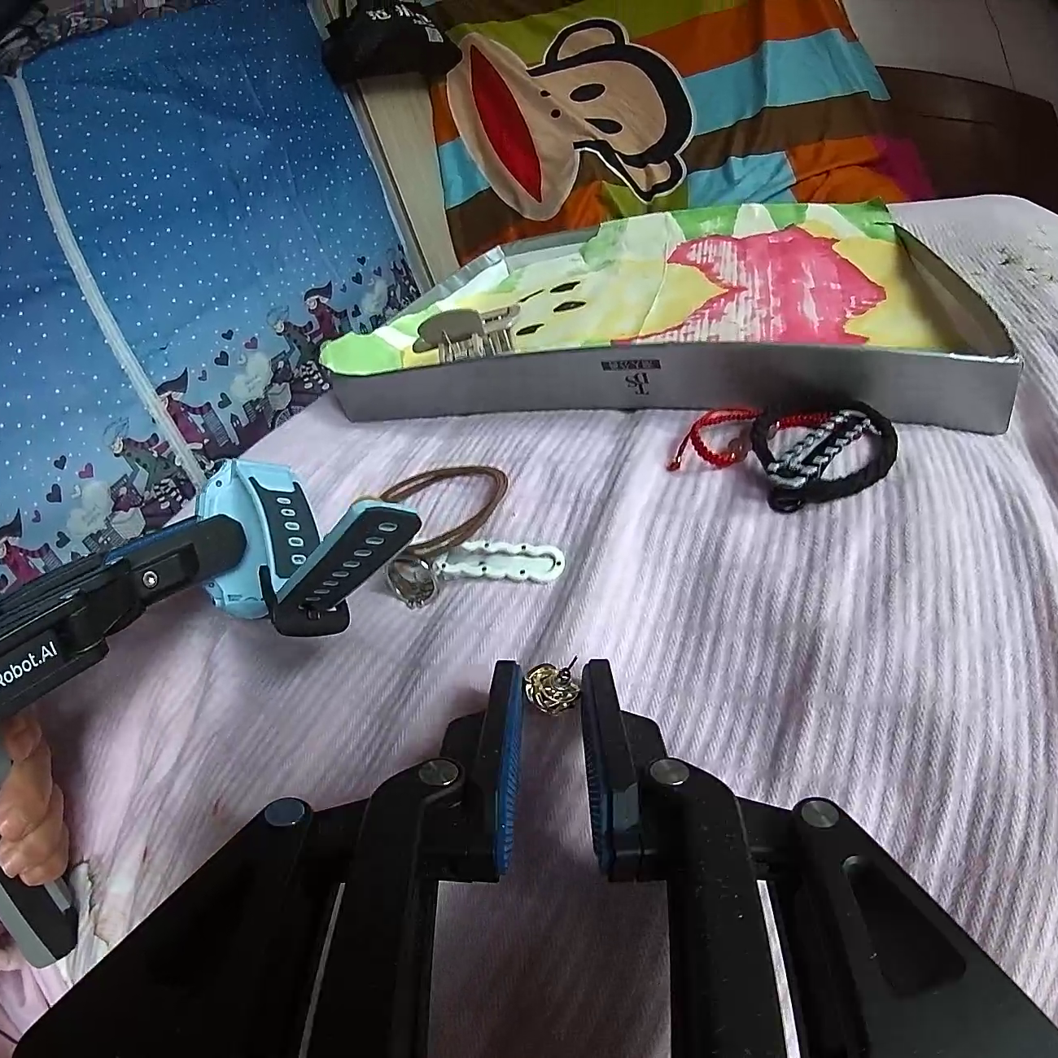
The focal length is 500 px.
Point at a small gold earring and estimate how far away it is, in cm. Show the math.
Pixel: (551, 691)
Edge pixels: (549, 664), (554, 715)
Apparent span = sqrt((554 - 549)^2 + (715 - 664)^2) = 51 px
Real span ≈ 1.3 cm
Distance from the camera = focal length * real span / apparent span = 500 * 1.3 / 51 = 12.7 cm
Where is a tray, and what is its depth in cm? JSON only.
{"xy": [701, 390], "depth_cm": 18.0}
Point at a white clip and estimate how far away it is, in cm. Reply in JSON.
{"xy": [506, 563], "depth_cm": 16.2}
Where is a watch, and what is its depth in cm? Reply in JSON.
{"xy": [273, 521], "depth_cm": 13.5}
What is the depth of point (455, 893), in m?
0.094
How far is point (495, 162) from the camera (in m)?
1.062
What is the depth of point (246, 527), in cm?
14.8
